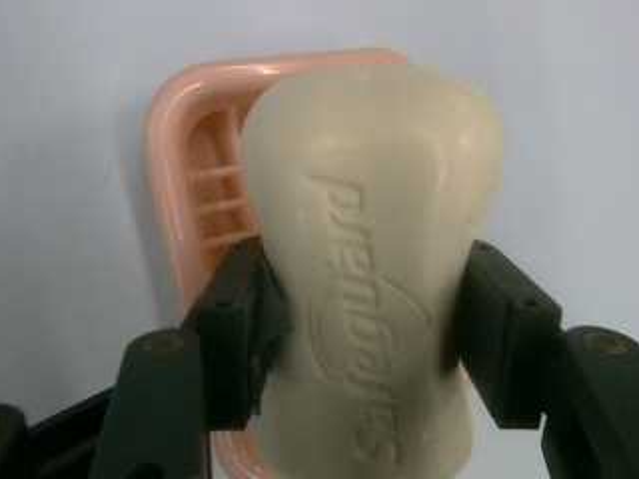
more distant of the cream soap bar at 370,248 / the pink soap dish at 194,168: the pink soap dish
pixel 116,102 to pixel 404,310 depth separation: 49 millimetres
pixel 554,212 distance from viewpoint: 187 millimetres
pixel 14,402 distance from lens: 128 millimetres
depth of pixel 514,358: 72 millimetres
